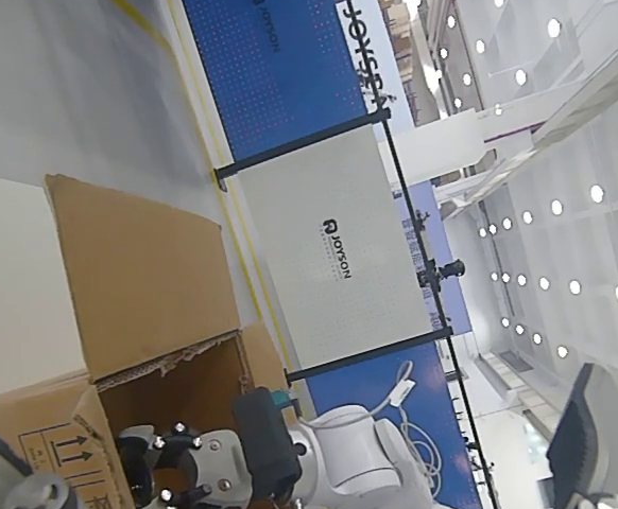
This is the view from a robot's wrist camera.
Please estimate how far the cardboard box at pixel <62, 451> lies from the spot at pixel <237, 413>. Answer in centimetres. 12.4 centimetres
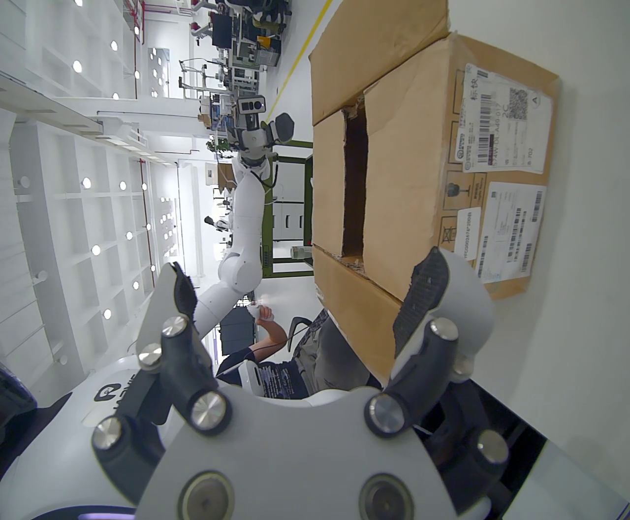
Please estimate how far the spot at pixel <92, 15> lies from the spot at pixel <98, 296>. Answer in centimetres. 587.7 centimetres
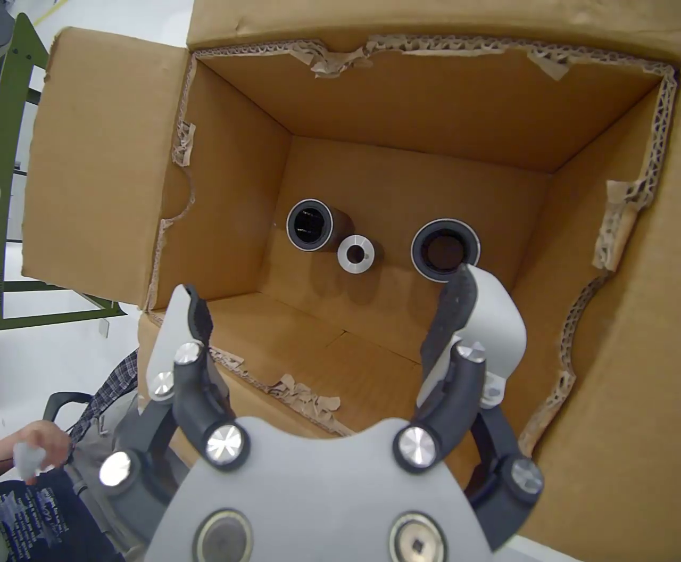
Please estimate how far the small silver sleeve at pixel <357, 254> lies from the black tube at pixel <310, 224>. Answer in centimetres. 5.8 centimetres
